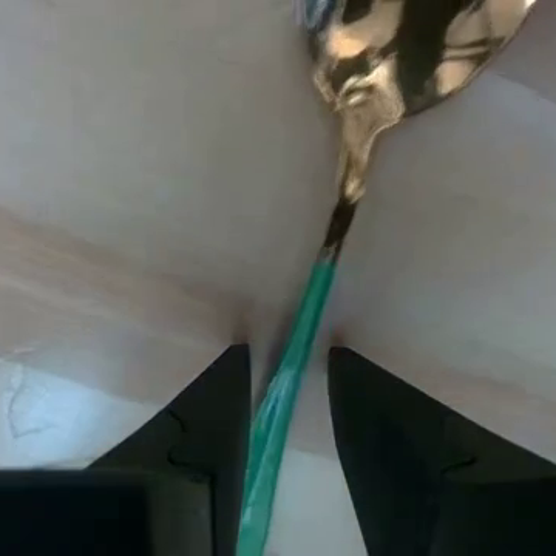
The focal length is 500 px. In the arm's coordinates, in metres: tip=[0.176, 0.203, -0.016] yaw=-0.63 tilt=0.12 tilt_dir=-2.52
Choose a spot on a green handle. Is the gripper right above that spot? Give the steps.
Green handle: at (300, 348)
Going straight down, the gripper lands at: (292, 367)
Offset right in the image ≈ 0.001 m
Offset up in the image ≈ 0.008 m
Image right, in the arm's axes = (cos(yaw), sin(yaw)) = (cos(-0.63), sin(-0.63)) = (0.808, -0.589)
Image up, in the arm's axes = (-sin(yaw), cos(yaw)) = (0.589, 0.808)
Move = offset right × image right + offset up × image up = 0.001 × (0.808, -0.589) + 0.008 × (0.589, 0.808) = (0.006, 0.006) m
New position = tip + move = (0.176, 0.203) + (0.006, 0.006) = (0.182, 0.209) m
Length of the move = √(0.006² + 0.006²) = 0.008 m
Lined up (within 0.02 m)? 0.008 < 0.02, so yes
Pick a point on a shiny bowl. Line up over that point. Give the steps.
Shiny bowl: at (413, 45)
Going straight down, the gripper lands at: (292, 367)
Offset right in the image ≈ 0.015 m
Offset up in the image ≈ 0.064 m
Image right, in the arm's axes = (cos(yaw), sin(yaw)) = (cos(-0.63), sin(-0.63)) = (0.808, -0.589)
Image up, in the arm's axes = (-sin(yaw), cos(yaw)) = (0.589, 0.808)
Move = offset right × image right + offset up × image up = 0.015 × (0.808, -0.589) + 0.064 × (0.589, 0.808) = (0.050, 0.043) m
New position = tip + move = (0.176, 0.203) + (0.050, 0.043) = (0.226, 0.246) m
Length of the move = √(0.050² + 0.043²) = 0.066 m
Lined up already (within 0.02 m)? 0.066 ≥ 0.02, so no
